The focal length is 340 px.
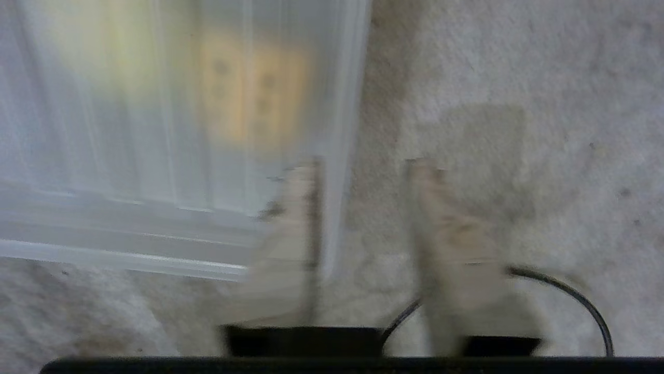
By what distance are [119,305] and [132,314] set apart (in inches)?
0.59

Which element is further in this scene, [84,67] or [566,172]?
[566,172]

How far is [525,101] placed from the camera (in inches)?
7.79

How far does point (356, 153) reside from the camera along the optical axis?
0.222 metres

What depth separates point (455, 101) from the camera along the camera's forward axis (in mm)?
200

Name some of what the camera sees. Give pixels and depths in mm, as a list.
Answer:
- tan die [253, 90]: 193 mm

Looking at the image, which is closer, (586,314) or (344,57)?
(344,57)

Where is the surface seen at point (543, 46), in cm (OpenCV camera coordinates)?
(11.7, -7.8, 18.3)

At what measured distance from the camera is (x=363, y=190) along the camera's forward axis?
0.234m

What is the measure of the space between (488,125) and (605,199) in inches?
4.13

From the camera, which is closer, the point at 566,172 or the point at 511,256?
the point at 566,172

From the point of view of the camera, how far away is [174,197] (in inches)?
9.32

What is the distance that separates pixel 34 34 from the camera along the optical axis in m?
0.188

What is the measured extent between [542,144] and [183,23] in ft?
0.737

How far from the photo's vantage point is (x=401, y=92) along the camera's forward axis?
19.9 cm

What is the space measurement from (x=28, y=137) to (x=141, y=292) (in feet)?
0.504

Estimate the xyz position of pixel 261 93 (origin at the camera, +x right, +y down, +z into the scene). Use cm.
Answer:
(-4.2, -5.5, 19.3)

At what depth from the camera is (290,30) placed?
0.175 m
